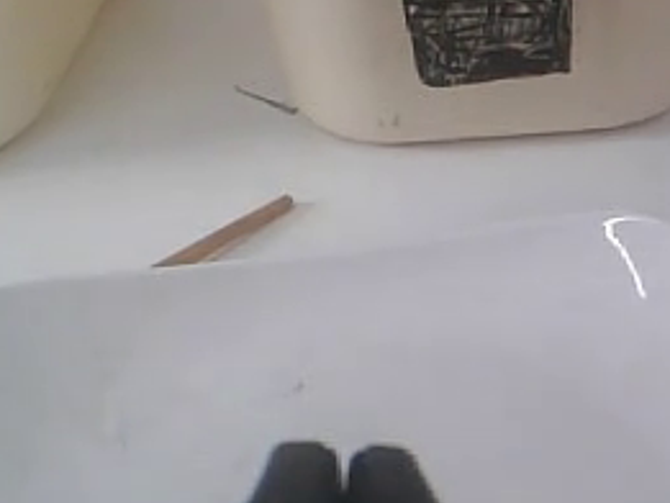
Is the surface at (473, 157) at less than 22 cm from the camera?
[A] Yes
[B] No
[B] No
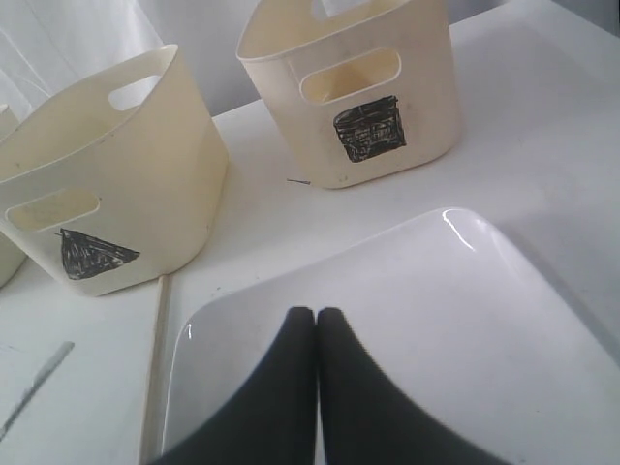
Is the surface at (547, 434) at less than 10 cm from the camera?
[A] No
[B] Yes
[A] No
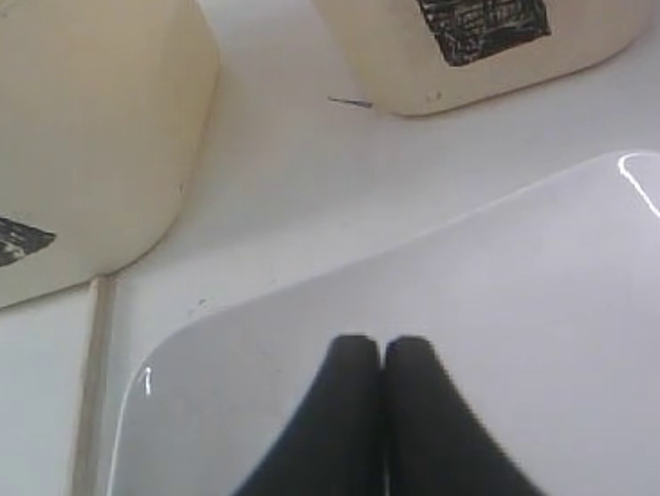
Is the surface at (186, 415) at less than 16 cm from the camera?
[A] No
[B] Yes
[A] No
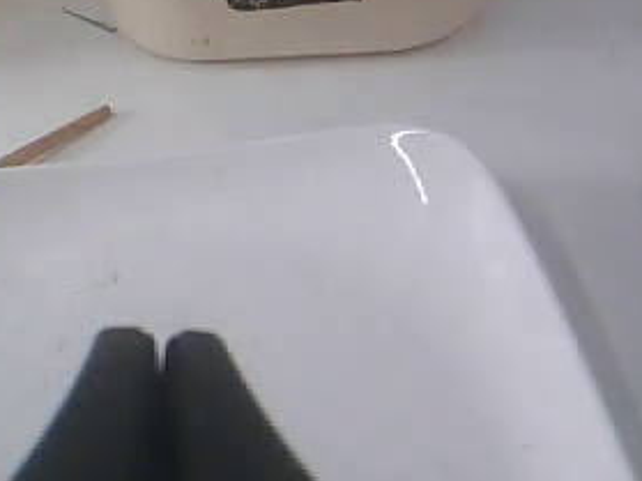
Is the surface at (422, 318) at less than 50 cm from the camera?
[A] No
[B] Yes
[B] Yes
